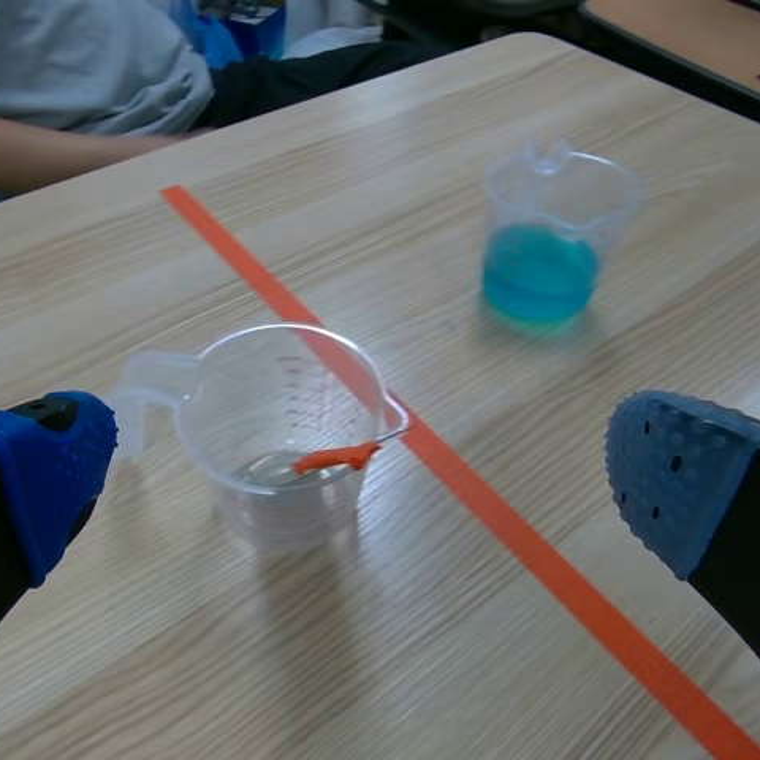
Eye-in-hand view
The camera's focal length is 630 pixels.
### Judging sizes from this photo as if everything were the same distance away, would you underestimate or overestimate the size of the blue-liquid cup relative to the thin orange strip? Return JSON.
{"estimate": "underestimate"}

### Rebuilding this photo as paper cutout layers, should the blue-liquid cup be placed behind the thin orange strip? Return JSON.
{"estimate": "yes"}

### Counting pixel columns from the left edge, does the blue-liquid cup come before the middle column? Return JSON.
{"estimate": "no"}

